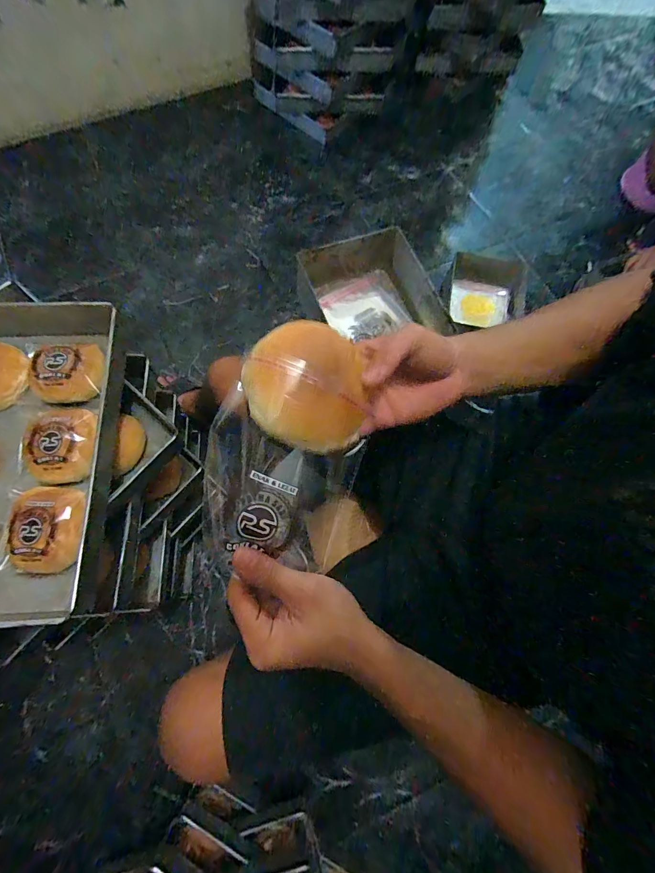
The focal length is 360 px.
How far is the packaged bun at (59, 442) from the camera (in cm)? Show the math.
Edges: (59, 408), (59, 486)
True span: about 10.2 cm
Span in pixels = 486 - 408 = 78 px
Depth = focal length * true span / span in pixels = 360 * 10.2 / 78 = 47.1 cm
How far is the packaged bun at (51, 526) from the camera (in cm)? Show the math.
Edges: (46, 486), (46, 575)
True span: about 10.7 cm
Span in pixels = 575 - 486 = 89 px
Depth = focal length * true span / span in pixels = 360 * 10.7 / 89 = 43.3 cm
